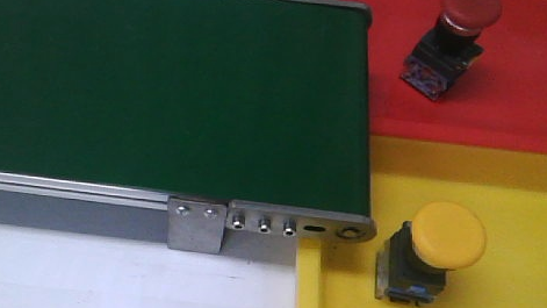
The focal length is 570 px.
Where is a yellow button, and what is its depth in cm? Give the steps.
Location: (450, 237)
Opposite edges: (412, 235), (486, 235)
Span in pixels = 486 − 412 = 74 px
Actual span ≈ 3.7 cm
Depth = focal length × actual span ÷ span in pixels = 570 × 3.7 ÷ 74 = 28.5 cm
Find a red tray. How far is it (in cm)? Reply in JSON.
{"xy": [509, 104], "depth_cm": 42.8}
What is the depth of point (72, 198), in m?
0.320
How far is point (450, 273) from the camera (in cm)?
36.7
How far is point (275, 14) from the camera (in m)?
0.368
